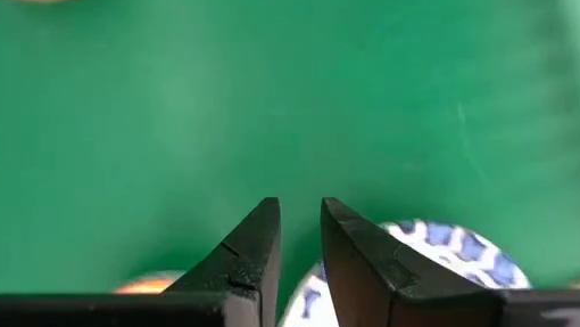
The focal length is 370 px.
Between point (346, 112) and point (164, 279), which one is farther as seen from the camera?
point (346, 112)

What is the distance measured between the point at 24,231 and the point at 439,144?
31.2 cm

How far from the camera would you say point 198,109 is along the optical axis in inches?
10.54

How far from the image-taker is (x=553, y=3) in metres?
0.300

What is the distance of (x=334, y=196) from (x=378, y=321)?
21.1 centimetres

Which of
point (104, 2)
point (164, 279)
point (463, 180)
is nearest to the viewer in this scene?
point (164, 279)

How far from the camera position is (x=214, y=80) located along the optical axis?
0.269 metres

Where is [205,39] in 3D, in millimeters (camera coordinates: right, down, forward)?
(-63, -92, 269)

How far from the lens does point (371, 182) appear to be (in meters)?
0.283

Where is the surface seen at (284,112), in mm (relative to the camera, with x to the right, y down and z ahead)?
(-4, -38, 275)

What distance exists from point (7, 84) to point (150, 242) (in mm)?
152

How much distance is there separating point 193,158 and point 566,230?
0.975ft

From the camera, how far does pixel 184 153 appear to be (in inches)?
10.50

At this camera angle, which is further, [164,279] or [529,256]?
[529,256]

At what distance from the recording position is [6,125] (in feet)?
0.828

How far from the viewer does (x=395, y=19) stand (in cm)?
28.5

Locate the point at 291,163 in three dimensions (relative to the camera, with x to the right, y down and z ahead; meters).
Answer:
(0.001, 0.000, 0.276)

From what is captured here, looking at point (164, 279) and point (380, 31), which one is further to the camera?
point (380, 31)

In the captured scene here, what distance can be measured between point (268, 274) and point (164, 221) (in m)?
0.217

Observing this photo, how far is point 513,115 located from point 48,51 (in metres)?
0.355

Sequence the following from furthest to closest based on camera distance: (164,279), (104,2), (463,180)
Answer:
(463,180), (104,2), (164,279)

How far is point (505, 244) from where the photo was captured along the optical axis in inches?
11.64

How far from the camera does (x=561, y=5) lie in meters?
0.301
